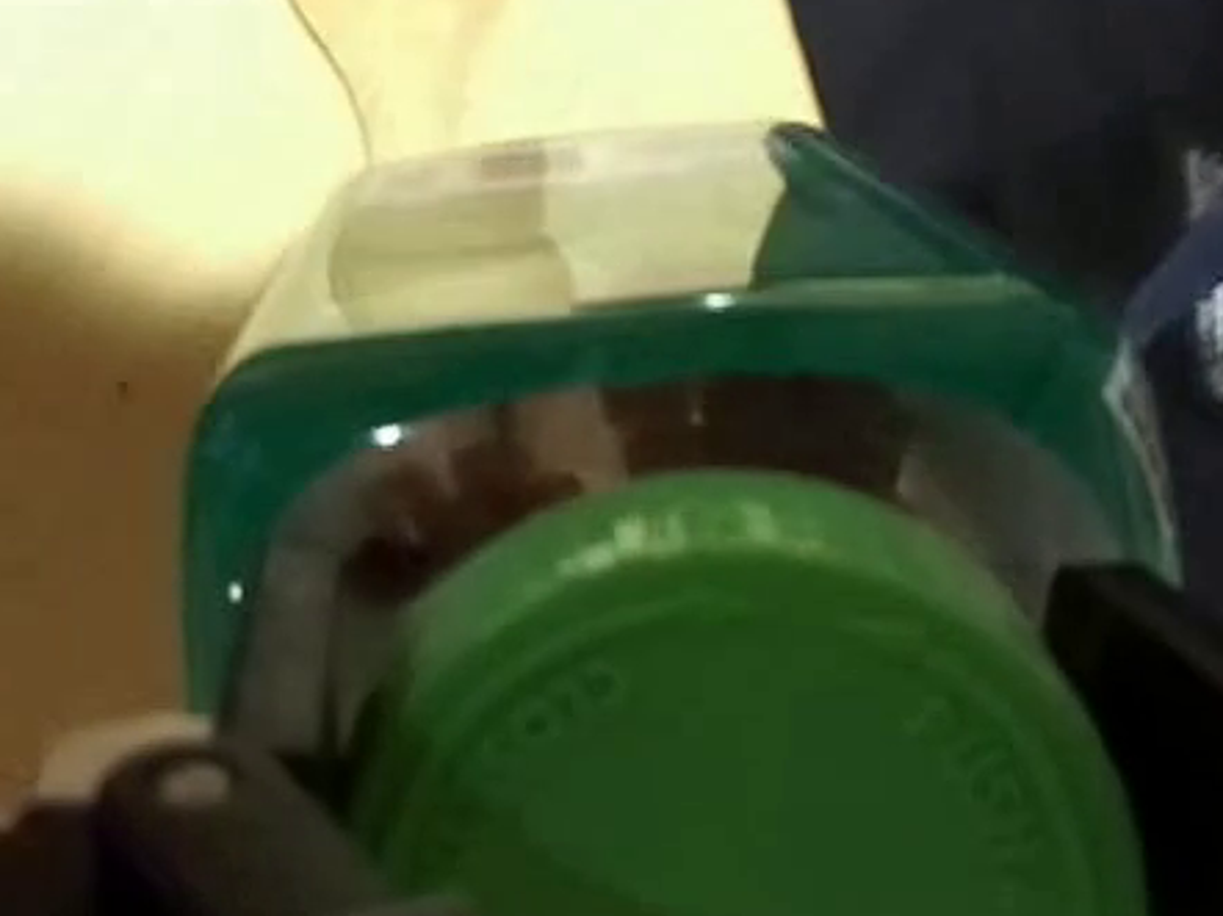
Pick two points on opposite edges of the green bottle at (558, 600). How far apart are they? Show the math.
Actual size ≈ 7.2 cm
Edge pixels: (185, 585), (1037, 620)
Apparent size = √((1037 - 185)² + (620 - 585)²) = 853 px
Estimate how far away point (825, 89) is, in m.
0.492
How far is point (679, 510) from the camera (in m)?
0.142
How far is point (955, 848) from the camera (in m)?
0.143
